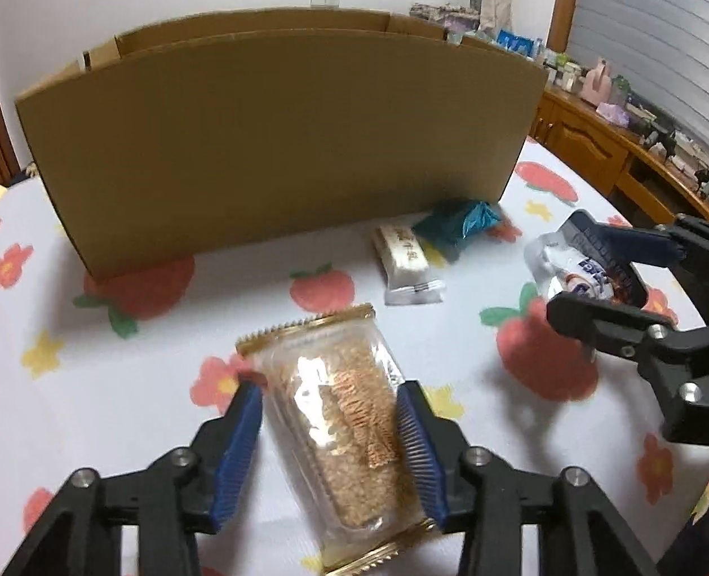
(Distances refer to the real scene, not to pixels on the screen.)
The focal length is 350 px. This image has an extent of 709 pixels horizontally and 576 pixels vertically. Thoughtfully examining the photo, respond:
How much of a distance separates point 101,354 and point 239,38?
0.529 ft

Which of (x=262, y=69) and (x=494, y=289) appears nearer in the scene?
(x=262, y=69)

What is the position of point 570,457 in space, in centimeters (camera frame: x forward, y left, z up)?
(13.2, -10.9, -8.2)

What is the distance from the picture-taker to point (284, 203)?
18.7 centimetres

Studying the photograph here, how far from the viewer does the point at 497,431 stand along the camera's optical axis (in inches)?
5.52

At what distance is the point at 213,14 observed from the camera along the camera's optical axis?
0.795 ft

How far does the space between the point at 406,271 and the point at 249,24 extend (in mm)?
303

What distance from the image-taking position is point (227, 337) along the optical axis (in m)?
0.157

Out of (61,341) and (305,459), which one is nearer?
(305,459)

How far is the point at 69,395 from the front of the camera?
120mm

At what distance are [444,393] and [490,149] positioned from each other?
165 mm

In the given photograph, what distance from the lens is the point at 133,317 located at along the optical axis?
0.156 metres

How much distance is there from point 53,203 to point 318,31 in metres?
0.150

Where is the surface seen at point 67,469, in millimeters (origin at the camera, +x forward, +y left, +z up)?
(97, 126, -80)

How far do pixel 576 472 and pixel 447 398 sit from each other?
87 millimetres

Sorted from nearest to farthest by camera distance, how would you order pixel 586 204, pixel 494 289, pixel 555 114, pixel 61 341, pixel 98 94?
1. pixel 98 94
2. pixel 61 341
3. pixel 494 289
4. pixel 586 204
5. pixel 555 114

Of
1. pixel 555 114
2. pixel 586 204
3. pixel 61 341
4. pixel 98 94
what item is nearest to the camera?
pixel 98 94

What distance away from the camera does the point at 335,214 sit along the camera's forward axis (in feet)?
0.688

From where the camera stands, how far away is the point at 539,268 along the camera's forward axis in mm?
128

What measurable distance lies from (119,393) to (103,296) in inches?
2.61

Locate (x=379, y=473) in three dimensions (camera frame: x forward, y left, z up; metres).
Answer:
(0.105, -0.009, -0.062)

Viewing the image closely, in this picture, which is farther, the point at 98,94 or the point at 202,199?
the point at 202,199

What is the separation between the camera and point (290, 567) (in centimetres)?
9.5
